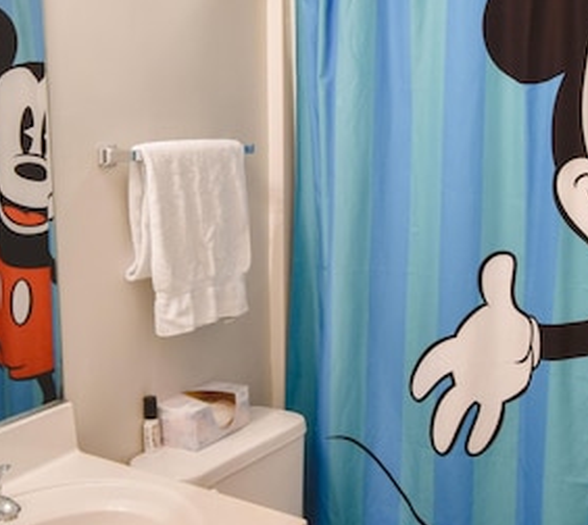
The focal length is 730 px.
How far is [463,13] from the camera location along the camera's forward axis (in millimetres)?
1637

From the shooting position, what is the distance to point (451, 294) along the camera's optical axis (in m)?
1.73

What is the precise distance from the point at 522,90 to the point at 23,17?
101 centimetres

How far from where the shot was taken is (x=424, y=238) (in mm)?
1770

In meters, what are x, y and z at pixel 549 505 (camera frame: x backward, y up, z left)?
(-1.62, -0.56, -0.59)

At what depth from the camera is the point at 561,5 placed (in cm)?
150

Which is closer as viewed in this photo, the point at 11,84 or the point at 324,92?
the point at 11,84

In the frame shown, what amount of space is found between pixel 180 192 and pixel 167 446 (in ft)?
1.93

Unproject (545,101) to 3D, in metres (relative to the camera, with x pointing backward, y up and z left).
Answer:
(-1.53, 0.35, -0.55)

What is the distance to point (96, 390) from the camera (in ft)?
5.56

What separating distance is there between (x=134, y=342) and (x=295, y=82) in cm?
80

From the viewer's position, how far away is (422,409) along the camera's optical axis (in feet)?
5.98

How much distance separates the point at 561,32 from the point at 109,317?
1168mm

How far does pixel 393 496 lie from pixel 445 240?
27.7 inches

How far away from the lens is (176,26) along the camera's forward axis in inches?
70.2

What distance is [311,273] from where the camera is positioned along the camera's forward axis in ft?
6.75

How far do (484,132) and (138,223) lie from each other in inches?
31.5

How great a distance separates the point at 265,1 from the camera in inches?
78.8

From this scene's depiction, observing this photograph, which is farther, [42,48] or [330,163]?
[330,163]

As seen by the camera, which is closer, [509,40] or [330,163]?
[509,40]

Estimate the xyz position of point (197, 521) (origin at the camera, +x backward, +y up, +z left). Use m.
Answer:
(-1.27, -0.43, 0.15)
